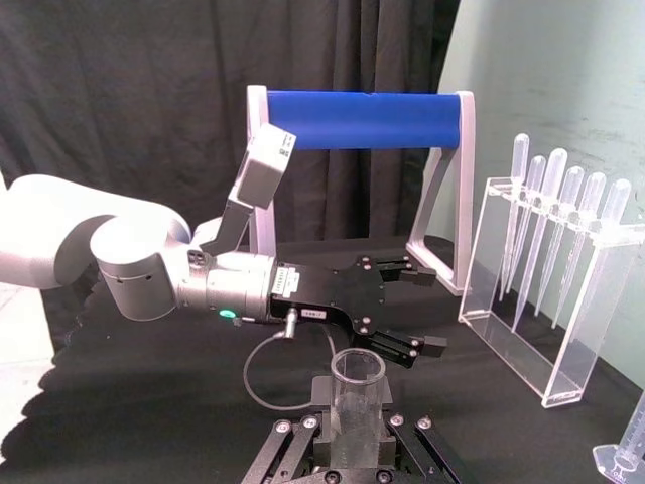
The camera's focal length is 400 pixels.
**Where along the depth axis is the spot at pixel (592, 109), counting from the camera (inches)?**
Maybe 29.2 inches.

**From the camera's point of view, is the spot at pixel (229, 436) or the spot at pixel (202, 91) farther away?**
Looks like the spot at pixel (202, 91).

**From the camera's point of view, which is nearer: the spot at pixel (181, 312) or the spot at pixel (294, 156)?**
The spot at pixel (181, 312), by the look of it.

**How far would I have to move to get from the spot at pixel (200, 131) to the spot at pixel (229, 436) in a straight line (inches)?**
36.1 inches or so.

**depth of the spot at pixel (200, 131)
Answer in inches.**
It's about 42.6 inches away.

